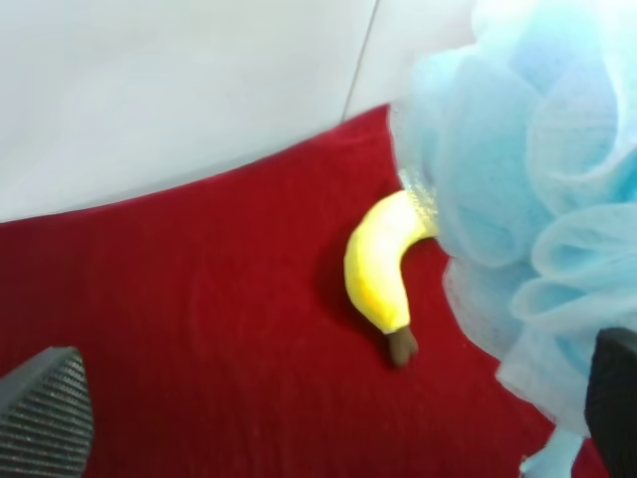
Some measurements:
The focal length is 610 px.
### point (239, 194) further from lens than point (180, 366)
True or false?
True

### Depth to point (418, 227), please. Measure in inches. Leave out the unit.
20.8

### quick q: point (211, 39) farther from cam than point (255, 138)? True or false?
False

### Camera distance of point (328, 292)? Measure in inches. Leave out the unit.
19.7

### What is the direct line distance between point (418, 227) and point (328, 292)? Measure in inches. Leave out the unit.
3.9

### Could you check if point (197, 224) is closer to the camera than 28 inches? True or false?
True

